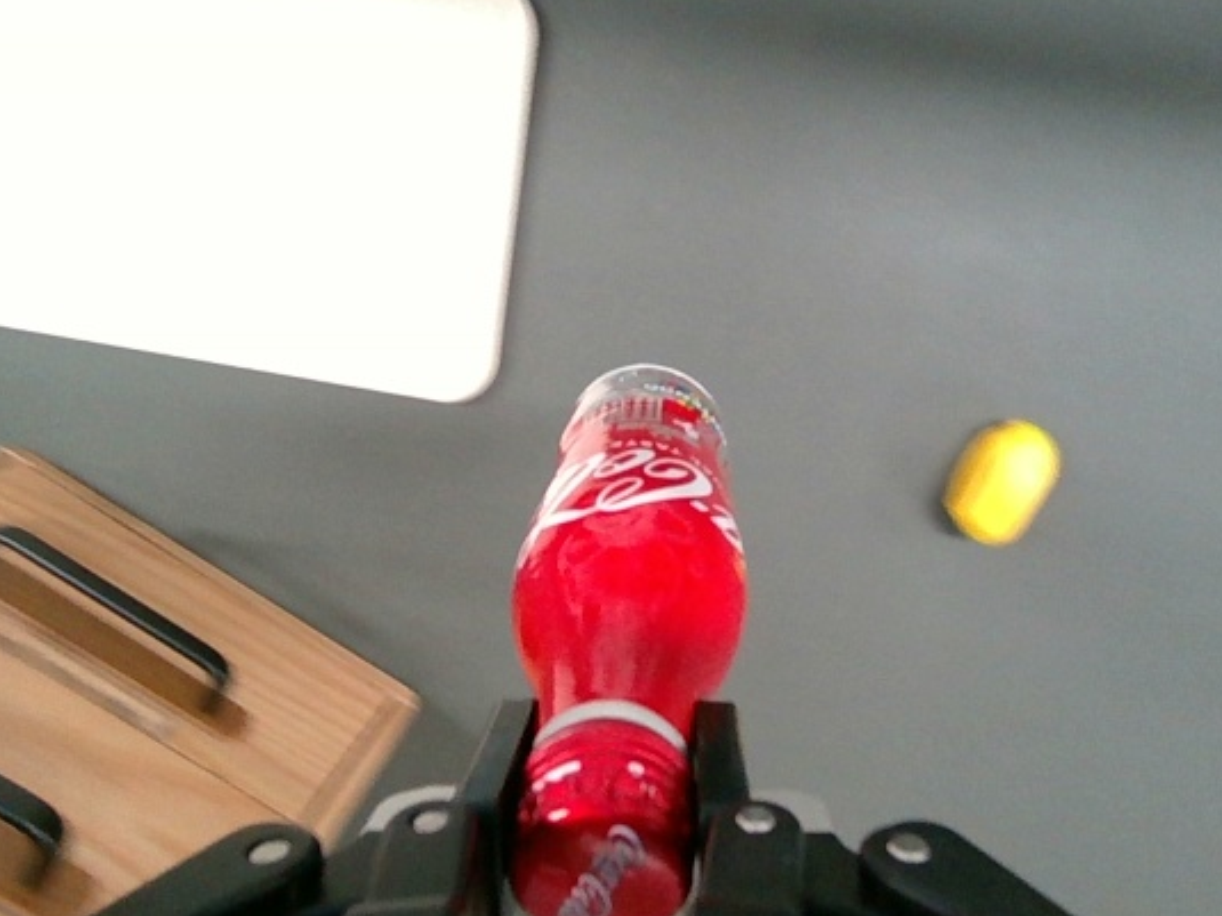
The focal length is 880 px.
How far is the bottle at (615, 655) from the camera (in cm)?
18.2
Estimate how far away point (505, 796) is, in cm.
12.6
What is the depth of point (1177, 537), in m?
0.604
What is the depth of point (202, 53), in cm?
54.3
